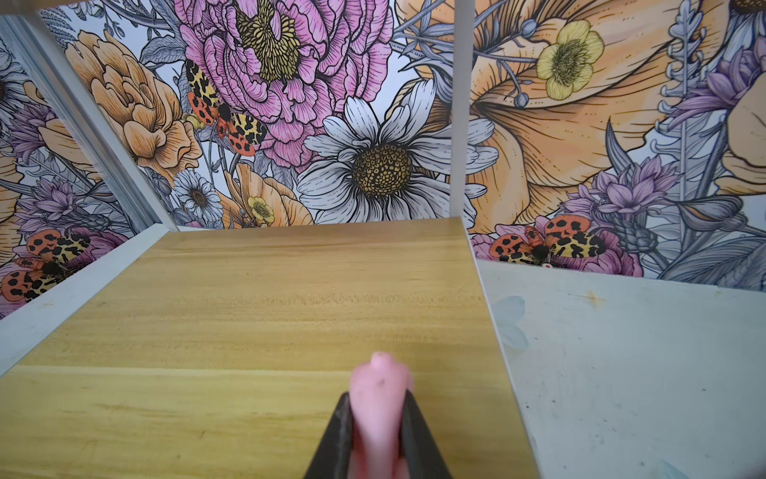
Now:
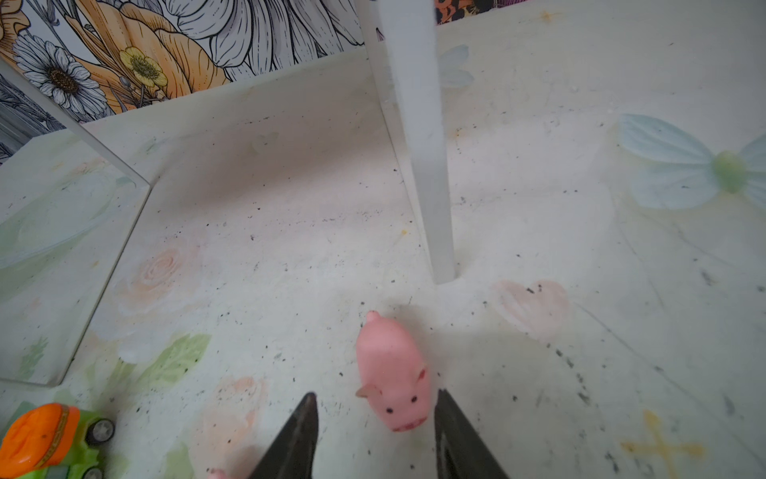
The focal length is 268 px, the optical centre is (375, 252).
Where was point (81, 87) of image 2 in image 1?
[209, 204]
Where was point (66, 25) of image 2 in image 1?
[221, 174]
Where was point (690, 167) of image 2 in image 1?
out of view
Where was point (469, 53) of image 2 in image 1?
[525, 310]
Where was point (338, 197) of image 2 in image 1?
hidden
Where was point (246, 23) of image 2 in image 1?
[350, 211]
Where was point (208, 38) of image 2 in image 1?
[317, 210]
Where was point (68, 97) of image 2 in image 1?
[196, 206]
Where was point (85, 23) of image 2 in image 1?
[235, 177]
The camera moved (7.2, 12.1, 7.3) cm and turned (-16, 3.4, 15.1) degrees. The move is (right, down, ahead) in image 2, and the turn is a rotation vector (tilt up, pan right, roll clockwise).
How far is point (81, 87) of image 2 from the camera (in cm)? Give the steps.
Match in image 1: (209, 204)
Lens distortion: small, but non-square pixels can throw off triangulation
Estimated depth ≈ 47.7 cm
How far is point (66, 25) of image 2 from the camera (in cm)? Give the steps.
Match in image 1: (221, 174)
Lens distortion: small, but non-square pixels can throw off triangulation
Estimated depth ≈ 40.2 cm
